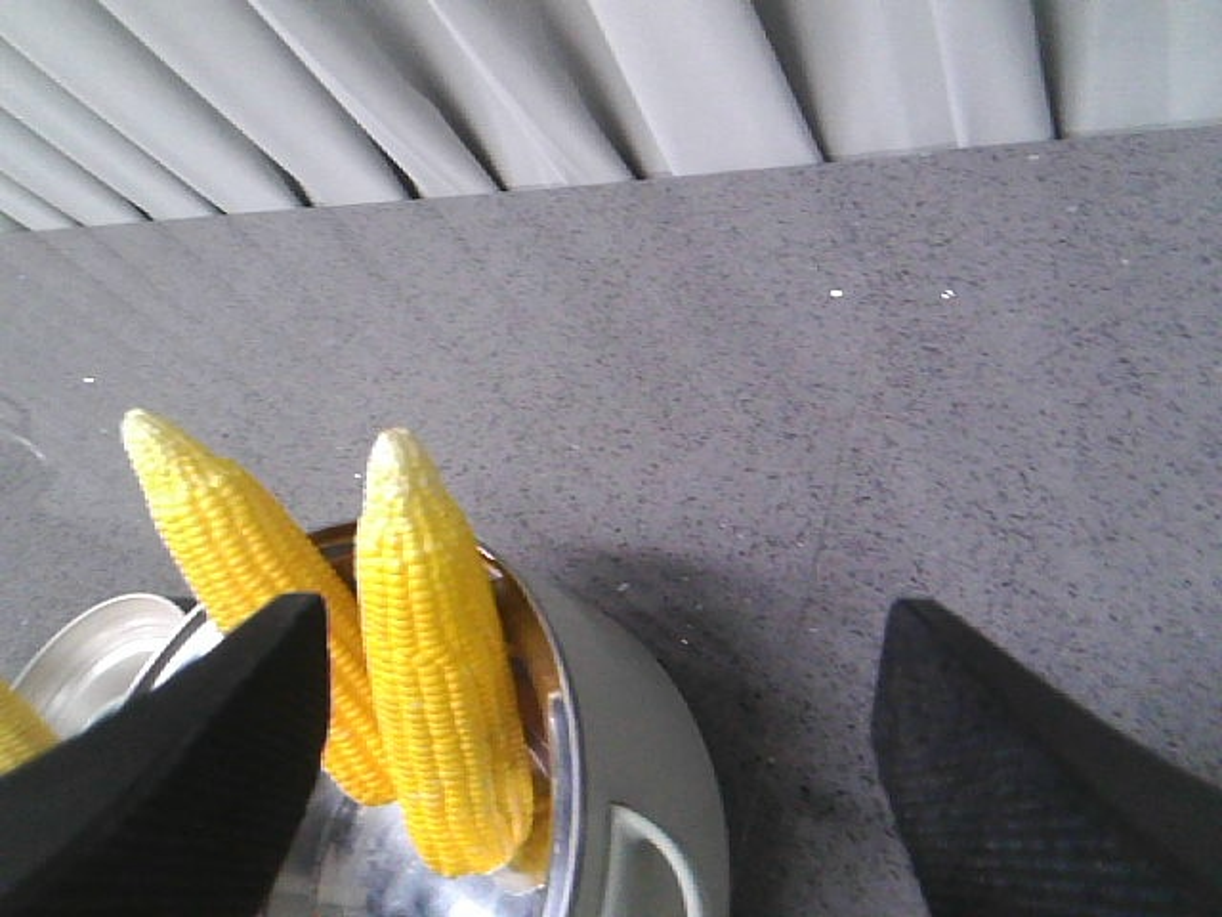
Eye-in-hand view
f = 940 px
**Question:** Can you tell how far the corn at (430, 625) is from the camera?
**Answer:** The depth is 29 centimetres.

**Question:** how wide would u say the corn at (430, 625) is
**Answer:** I'd put it at 4 centimetres.

